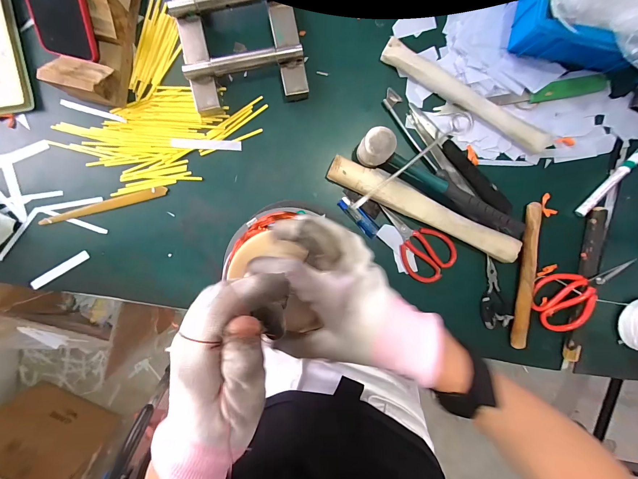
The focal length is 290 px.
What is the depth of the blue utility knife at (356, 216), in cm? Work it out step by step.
Opposite edges: (341, 198), (376, 235)
Actual size across the line of sight ~ 8.6 cm
Size in pixels = sqrt((376 - 341)**2 + (235 - 198)**2) = 51 px
Depth = focal length * actual size / size in pixels = 290 * 8.6 / 51 = 48.9 cm
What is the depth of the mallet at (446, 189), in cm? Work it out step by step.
Opposite edges: (360, 141), (523, 225)
Actual size across the line of sight ~ 28.8 cm
Size in pixels = sqrt((523 - 360)**2 + (225 - 141)**2) = 183 px
Depth = focal length * actual size / size in pixels = 290 * 28.8 / 183 = 45.6 cm
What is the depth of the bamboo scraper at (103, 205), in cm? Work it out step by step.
Opposite edges: (38, 223), (168, 190)
Actual size across the line of sight ~ 22.3 cm
Size in pixels = sqrt((168 - 38)**2 + (223 - 190)**2) = 134 px
Depth = focal length * actual size / size in pixels = 290 * 22.3 / 134 = 48.3 cm
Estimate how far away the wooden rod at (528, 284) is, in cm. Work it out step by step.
Opposite edges: (536, 202), (517, 349)
Actual size across the line of sight ~ 25.3 cm
Size in pixels = sqrt((536 - 517)**2 + (349 - 202)**2) = 148 px
Depth = focal length * actual size / size in pixels = 290 * 25.3 / 148 = 49.6 cm
